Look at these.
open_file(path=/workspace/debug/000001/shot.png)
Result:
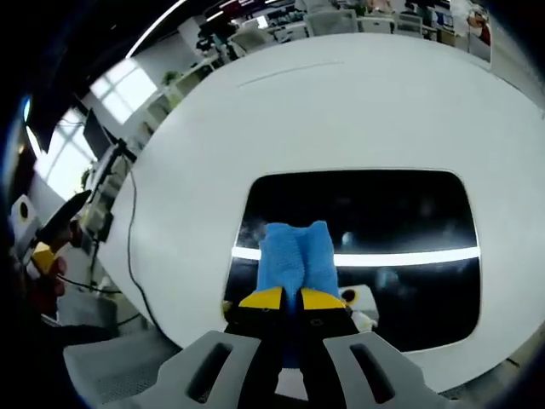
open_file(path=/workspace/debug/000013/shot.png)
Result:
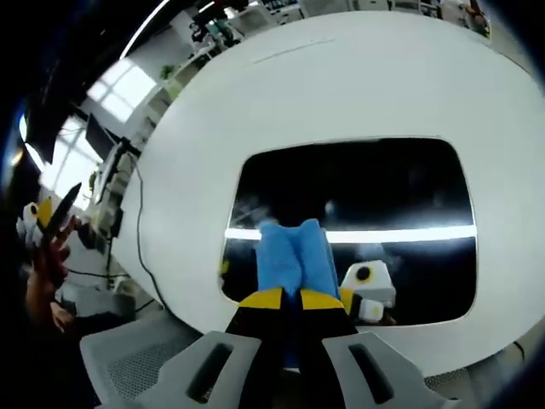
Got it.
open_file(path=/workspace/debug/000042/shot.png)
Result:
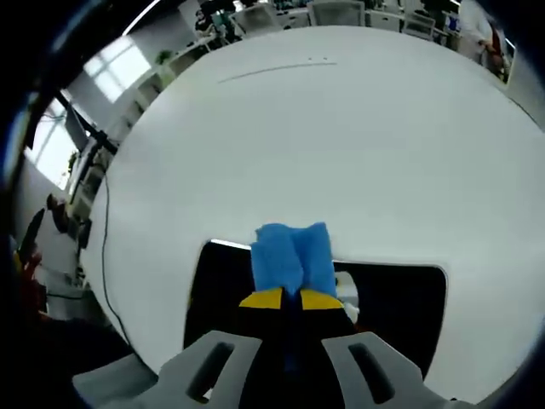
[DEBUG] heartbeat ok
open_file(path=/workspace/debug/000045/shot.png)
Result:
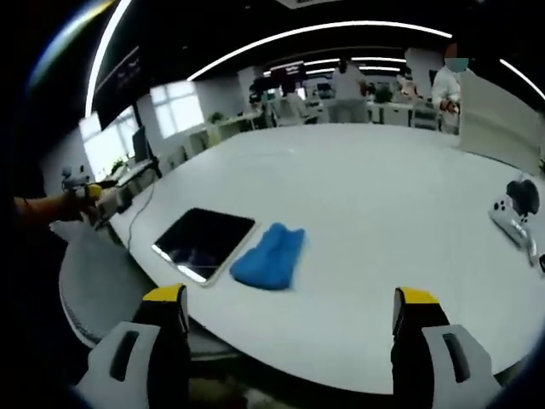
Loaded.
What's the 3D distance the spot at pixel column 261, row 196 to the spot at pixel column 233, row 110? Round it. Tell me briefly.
It's about 631 centimeters.
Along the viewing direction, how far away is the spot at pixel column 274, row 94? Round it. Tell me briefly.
Maybe 354 centimeters.
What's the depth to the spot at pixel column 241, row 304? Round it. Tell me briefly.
It's 21 centimeters away.
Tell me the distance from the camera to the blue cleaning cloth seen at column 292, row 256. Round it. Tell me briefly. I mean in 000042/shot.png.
About 11 centimeters.
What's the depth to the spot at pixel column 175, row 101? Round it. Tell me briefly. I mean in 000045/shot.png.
It's roughly 385 centimeters from the lens.
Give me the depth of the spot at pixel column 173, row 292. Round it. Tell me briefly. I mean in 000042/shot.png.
Around 16 centimeters.
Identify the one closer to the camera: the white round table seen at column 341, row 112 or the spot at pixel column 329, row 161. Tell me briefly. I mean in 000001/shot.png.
the spot at pixel column 329, row 161
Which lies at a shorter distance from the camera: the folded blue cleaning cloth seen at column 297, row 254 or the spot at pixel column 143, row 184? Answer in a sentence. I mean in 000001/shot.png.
The folded blue cleaning cloth seen at column 297, row 254 is closer to the camera.
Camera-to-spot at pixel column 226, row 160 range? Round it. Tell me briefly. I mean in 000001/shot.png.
Roughly 25 centimeters.
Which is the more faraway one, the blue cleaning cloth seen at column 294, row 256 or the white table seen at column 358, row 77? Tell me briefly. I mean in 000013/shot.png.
That's the white table.
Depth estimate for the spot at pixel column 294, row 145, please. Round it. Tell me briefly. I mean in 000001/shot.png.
Looks like 21 centimeters.
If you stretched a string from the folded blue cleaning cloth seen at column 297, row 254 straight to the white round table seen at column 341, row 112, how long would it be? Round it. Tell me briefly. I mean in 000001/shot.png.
Approximately 21 centimeters.
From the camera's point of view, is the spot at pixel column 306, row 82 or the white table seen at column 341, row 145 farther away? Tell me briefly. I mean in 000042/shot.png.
The spot at pixel column 306, row 82, by depth.
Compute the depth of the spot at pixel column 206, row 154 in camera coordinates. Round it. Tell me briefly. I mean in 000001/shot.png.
I'd estimate 28 centimeters.
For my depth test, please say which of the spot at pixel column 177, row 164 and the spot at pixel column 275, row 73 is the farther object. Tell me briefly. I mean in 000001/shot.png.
The spot at pixel column 275, row 73 is farther.
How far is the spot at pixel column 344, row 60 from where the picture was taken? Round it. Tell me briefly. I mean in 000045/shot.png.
About 164 centimeters from the camera.
